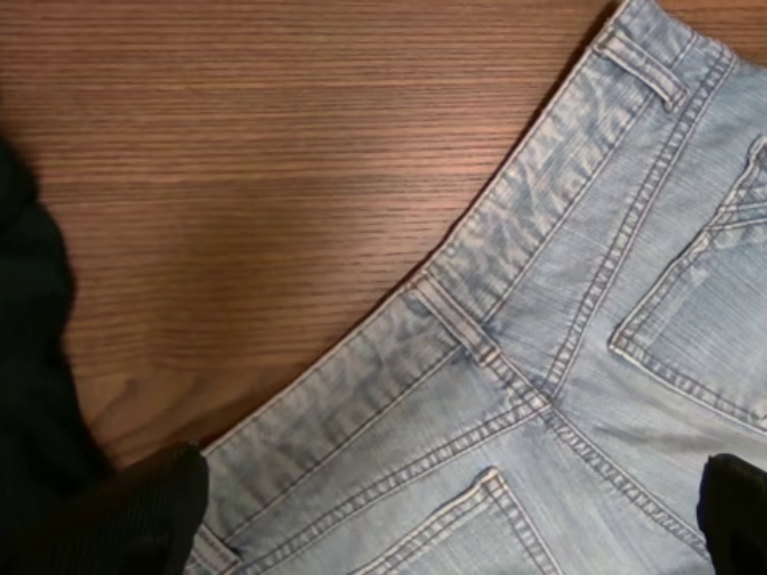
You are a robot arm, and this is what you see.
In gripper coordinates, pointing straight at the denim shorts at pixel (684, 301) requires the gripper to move down.
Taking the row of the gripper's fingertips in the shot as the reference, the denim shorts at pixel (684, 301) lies above it.
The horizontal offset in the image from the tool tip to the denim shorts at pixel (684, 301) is 12.5 centimeters to the right.
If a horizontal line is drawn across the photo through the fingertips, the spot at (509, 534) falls below it.
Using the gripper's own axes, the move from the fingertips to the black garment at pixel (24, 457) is 18.7 centimeters to the left, 9.1 centimeters down and 9.6 centimeters forward.
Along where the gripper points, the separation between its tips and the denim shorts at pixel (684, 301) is 18.3 centimeters.
